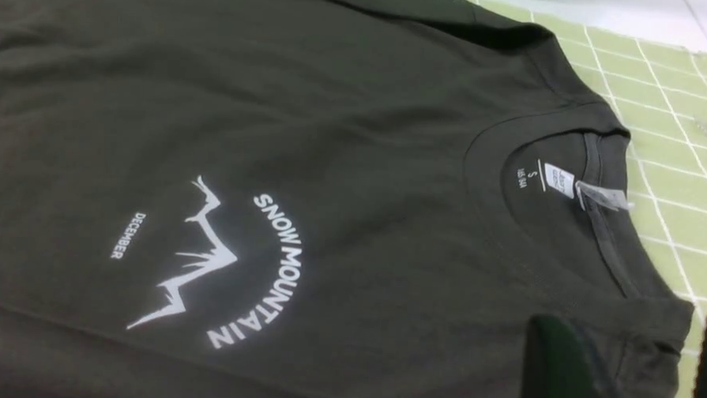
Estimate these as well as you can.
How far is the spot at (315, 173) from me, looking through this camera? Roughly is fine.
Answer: Along the camera's viewing axis, the spot at (315, 173) is 37 cm out.
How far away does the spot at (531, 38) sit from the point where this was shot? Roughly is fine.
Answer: The spot at (531, 38) sits 53 cm from the camera.
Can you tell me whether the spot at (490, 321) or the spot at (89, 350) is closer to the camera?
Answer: When the spot at (490, 321) and the spot at (89, 350) are compared by distance to the camera, the closer is the spot at (89, 350).
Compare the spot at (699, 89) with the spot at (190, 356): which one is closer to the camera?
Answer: For the spot at (699, 89) versus the spot at (190, 356), closer to the camera is the spot at (190, 356).
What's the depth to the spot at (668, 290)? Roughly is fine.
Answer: From the lens, the spot at (668, 290) is about 37 cm away.
